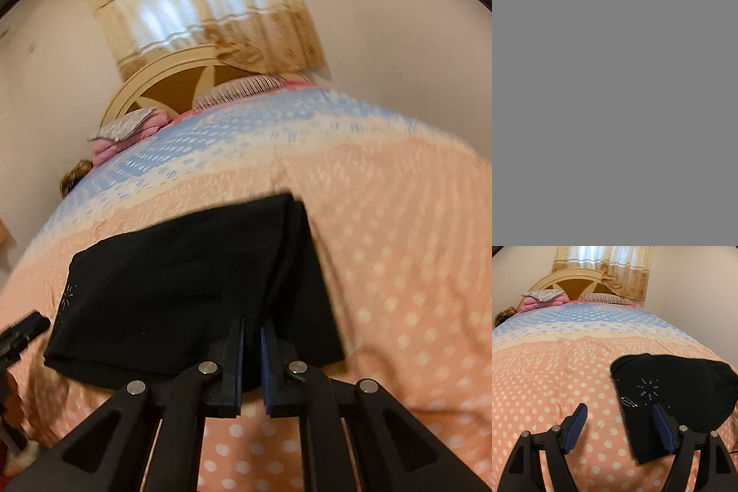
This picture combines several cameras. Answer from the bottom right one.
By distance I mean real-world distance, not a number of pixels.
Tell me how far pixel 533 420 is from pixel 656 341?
437mm

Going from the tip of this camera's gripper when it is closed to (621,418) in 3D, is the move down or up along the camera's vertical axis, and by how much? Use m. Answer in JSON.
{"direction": "down", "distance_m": 0.029}

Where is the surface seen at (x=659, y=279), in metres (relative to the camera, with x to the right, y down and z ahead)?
(0.776, -1.644, 1.515)

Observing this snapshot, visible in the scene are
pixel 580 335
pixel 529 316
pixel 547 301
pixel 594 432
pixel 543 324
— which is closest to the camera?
pixel 594 432

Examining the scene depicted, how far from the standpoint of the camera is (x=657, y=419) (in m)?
0.097

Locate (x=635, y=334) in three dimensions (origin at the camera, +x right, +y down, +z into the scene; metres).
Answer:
(0.082, -0.145, 0.457)

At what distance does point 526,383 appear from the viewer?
18.0cm

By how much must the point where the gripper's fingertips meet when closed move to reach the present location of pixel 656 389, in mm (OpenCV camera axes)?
(54, -13, 25)

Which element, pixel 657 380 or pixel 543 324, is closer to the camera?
pixel 657 380

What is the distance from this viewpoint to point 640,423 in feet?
0.413

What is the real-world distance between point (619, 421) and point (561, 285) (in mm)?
1857

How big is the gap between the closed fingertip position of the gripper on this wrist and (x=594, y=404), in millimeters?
53

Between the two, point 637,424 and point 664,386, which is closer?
point 637,424

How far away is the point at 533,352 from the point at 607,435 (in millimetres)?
294

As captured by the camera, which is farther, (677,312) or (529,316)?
(677,312)

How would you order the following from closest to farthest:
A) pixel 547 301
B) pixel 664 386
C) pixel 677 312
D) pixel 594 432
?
1. pixel 594 432
2. pixel 664 386
3. pixel 547 301
4. pixel 677 312

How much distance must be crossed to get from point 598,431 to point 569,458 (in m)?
0.054

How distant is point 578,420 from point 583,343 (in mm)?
279

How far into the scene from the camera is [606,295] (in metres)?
1.345

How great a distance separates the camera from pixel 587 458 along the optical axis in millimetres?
104

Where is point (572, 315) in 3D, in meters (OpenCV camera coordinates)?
(-0.261, -0.329, 0.623)

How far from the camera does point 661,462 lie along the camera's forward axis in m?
0.103

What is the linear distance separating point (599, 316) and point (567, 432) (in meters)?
0.672

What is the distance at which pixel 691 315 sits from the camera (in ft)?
4.263

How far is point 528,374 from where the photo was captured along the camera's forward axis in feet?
0.662

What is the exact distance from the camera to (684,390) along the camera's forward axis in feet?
0.480

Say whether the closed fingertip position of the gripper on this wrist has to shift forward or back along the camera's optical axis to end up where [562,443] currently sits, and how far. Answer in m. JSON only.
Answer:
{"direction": "back", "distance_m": 0.070}
